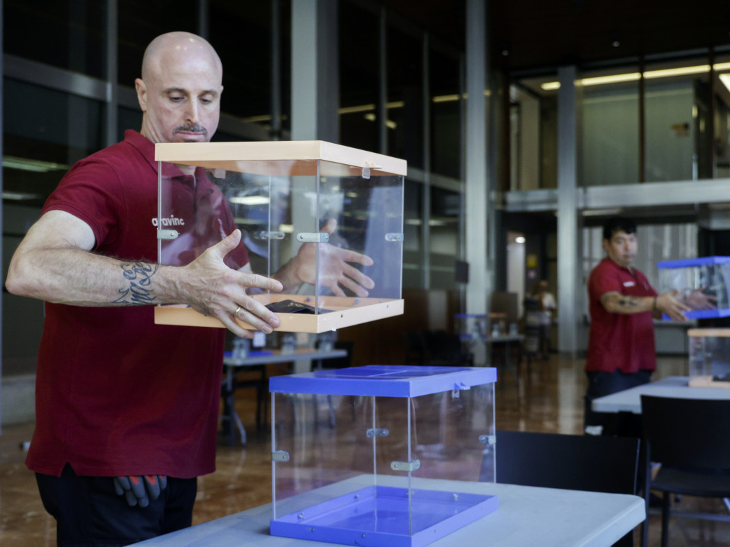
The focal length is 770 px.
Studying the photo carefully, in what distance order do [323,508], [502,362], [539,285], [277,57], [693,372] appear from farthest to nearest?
[539,285], [502,362], [277,57], [693,372], [323,508]

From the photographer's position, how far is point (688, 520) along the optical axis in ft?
14.0

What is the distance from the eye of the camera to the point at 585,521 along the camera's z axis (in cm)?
143

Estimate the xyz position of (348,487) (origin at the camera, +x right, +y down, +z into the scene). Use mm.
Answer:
(-31, 405, 1464)

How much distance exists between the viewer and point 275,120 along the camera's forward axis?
10.6 m

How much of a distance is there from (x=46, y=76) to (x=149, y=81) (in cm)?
676

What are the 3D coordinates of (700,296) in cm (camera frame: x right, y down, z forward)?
(184, 13, 422)

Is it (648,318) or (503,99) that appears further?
(503,99)

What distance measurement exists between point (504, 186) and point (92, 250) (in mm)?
15270

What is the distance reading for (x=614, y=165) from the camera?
15982 millimetres

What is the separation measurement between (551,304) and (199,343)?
1489 centimetres

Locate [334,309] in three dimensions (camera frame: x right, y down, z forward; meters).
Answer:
(-0.06, 0.07, 1.41)

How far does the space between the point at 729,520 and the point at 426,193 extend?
1037cm

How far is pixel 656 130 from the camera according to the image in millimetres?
15574

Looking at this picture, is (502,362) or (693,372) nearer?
(693,372)

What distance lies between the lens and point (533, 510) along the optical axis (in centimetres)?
152

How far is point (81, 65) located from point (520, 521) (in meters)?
7.77

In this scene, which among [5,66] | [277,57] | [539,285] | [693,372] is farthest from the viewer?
[539,285]

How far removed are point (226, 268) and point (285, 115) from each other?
978 centimetres

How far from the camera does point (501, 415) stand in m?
7.94

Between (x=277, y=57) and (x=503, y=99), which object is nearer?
(x=277, y=57)

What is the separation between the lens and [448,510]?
1.39 metres

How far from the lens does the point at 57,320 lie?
62.4 inches
